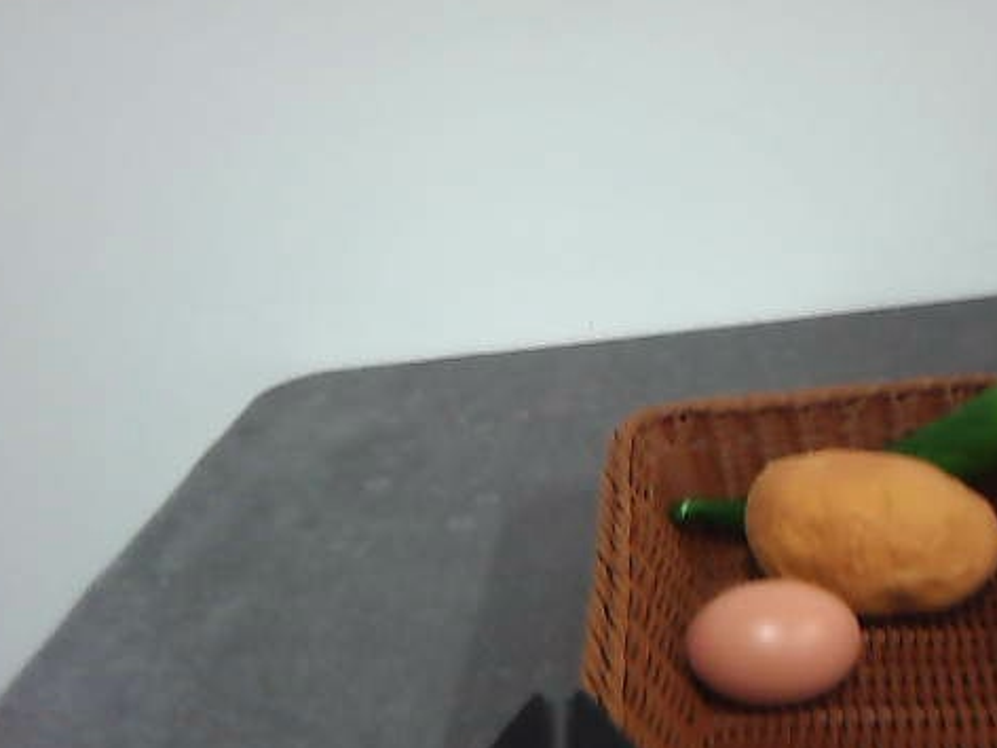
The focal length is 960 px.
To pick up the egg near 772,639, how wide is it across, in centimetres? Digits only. 4.1
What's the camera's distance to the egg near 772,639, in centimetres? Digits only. 31.7
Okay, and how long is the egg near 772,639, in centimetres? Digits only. 5.9
